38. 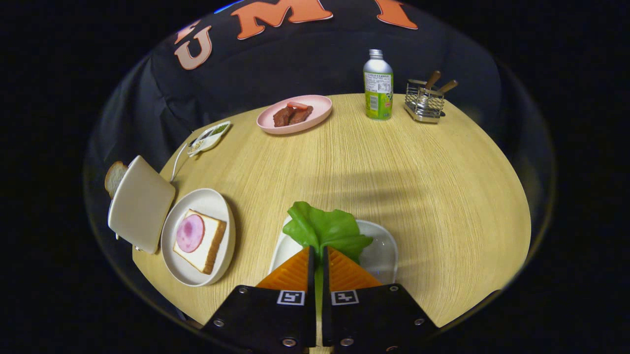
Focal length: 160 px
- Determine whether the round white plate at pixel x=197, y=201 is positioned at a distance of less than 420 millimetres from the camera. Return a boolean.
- True
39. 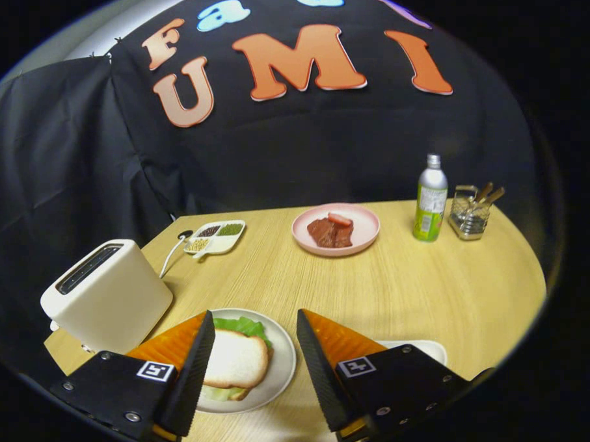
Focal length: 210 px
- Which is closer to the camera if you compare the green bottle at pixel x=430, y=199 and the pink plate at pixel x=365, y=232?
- I'd say the green bottle.
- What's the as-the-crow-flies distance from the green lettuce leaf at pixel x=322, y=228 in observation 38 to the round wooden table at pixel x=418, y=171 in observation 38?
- Straight line: 190 millimetres.
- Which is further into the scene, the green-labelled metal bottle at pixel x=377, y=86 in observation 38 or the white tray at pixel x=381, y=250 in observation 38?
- The green-labelled metal bottle, I'd say.
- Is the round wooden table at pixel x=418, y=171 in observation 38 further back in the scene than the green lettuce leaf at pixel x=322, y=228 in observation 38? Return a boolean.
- True
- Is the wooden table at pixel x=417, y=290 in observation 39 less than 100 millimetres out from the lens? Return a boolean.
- False
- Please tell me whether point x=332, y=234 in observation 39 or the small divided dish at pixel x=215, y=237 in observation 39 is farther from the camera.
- The small divided dish at pixel x=215, y=237 in observation 39 is deeper.
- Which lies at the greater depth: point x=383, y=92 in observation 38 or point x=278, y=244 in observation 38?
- Point x=383, y=92 in observation 38 is the more distant one.
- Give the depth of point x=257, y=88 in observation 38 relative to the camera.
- Roughly 539 millimetres.
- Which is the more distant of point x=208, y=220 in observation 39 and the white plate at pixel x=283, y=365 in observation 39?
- Point x=208, y=220 in observation 39 is deeper.
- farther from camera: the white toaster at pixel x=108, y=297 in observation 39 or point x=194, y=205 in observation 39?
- Point x=194, y=205 in observation 39 is the farther one.
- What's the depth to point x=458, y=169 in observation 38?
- Depth: 214 millimetres.
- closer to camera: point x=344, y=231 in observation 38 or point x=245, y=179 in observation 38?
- Point x=344, y=231 in observation 38 is the nearer one.
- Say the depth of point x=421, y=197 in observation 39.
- Close to 372 millimetres.
